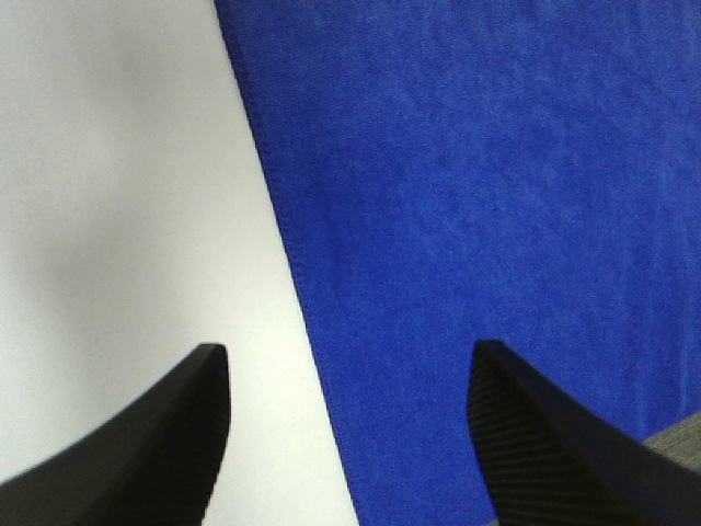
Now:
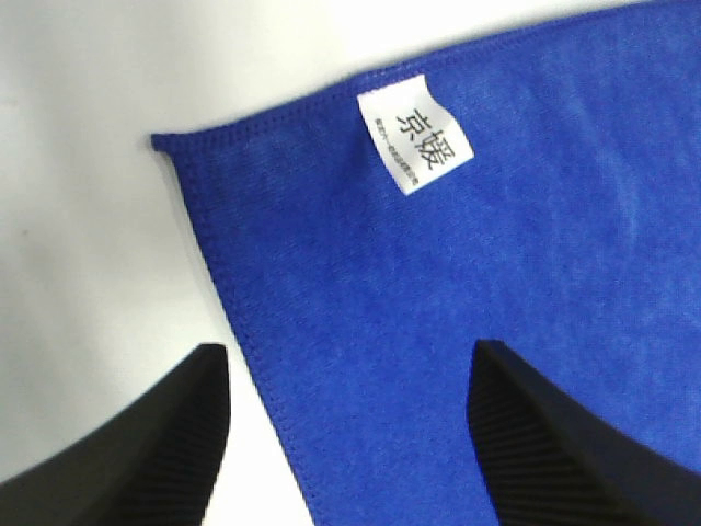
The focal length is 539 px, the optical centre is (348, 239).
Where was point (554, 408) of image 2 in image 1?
on the gripper
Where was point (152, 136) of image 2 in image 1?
out of view
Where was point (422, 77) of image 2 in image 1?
out of view
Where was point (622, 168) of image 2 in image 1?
out of view
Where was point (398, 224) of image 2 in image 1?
out of view
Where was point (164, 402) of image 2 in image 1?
on the gripper
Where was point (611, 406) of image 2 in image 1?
[538, 181]
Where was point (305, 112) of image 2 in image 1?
out of view
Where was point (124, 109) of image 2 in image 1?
out of view
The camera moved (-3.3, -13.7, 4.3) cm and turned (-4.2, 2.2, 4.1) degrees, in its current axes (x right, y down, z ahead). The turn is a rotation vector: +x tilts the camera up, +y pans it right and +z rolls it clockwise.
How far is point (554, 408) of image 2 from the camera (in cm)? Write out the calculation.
Same point in image 1: it moves with the camera, so can't triangulate
Estimated depth ~ 8.9 cm
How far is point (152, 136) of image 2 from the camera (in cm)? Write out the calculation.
Same point in image 1: out of view, so can't triangulate
Estimated depth ~ 14.7 cm
